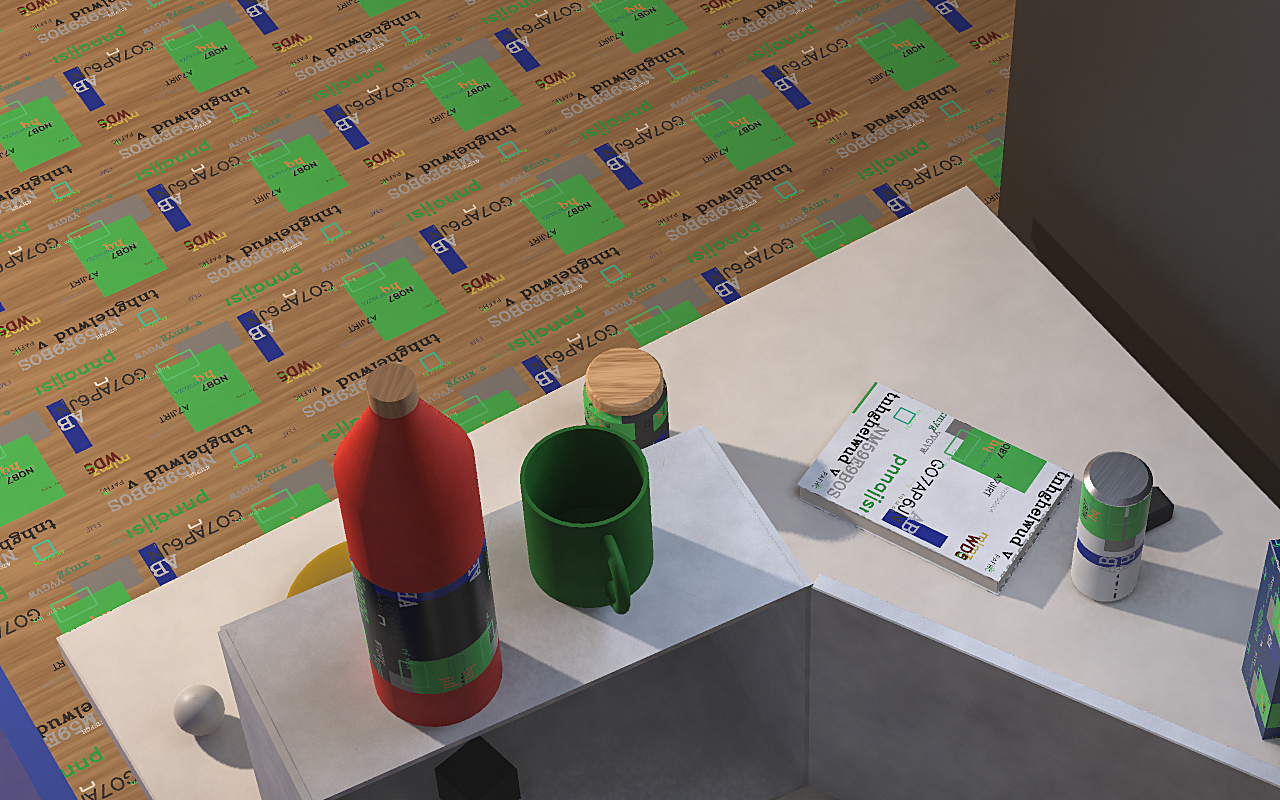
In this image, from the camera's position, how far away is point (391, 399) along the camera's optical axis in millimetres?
1747

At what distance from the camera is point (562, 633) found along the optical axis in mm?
2013

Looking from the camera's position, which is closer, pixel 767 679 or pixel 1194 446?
pixel 767 679

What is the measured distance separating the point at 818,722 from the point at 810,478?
0.296 m

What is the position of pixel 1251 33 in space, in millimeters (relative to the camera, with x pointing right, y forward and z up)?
(460, 2201, 276)

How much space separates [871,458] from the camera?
2407 mm

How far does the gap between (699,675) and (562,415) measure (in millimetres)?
292

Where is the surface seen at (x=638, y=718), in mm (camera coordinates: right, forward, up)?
(-1, 2272, -247)

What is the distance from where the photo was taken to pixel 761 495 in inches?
94.96

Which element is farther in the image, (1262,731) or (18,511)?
(18,511)

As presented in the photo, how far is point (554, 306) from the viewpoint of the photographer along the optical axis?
3479 millimetres

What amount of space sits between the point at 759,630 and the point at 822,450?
297 millimetres

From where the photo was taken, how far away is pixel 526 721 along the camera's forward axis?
2.274 metres

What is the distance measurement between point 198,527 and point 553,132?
718 millimetres

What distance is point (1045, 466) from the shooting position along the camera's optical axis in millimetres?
2395

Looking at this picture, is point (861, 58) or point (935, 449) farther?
point (861, 58)

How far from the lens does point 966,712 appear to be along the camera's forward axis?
2.044 meters

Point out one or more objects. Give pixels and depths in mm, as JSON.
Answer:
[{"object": "can", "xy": [1111, 526], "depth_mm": 2250}, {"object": "mug", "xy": [585, 493], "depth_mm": 2063}]
